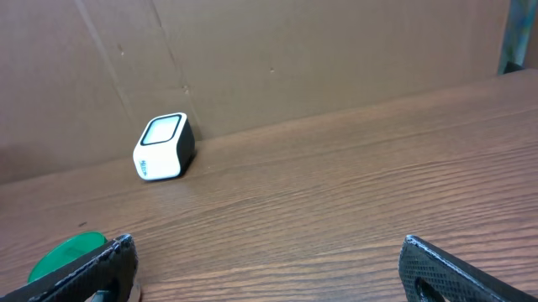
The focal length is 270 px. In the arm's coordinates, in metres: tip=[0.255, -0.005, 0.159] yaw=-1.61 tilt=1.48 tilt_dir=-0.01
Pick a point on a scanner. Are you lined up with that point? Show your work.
Scanner: at (162, 147)
Going straight down, the gripper lands: below the picture
Gap right in the picture ≈ -0.223 m
Gap up in the picture ≈ 0.362 m
Picture right, in the arm's axes = (cos(yaw), sin(yaw)) = (cos(-1.61), sin(-1.61)) = (-0.039, -0.999)
Picture up, in the arm's axes = (-sin(yaw), cos(yaw)) = (0.999, -0.039)
Move = gap right × picture right + gap up × picture up = -0.223 × (-0.039, -0.999) + 0.362 × (0.999, -0.039) = (0.370, 0.209) m
Target = tip + move = (0.255, -0.005) + (0.370, 0.209) = (0.625, 0.204) m
Length of the move = √(0.370² + 0.209²) = 0.425 m
Lined up (within 0.02 m)? 0.425 ≥ 0.02, so no
